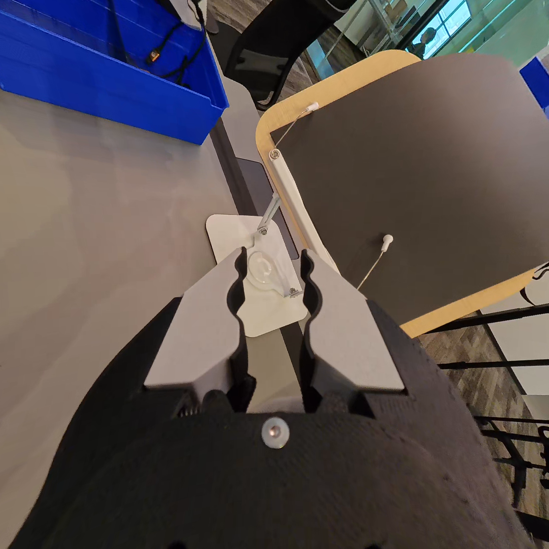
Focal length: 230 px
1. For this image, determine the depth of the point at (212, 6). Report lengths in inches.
Its depth is about 87.3 inches.
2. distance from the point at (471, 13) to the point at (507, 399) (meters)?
I get 6.009 meters.
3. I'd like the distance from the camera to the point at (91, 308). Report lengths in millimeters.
267 millimeters or so.
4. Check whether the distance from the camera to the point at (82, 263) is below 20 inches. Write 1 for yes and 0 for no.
1
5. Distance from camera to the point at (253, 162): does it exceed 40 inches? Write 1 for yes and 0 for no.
0
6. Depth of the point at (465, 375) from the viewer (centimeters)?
The point at (465, 375) sits about 252.5 centimeters away.
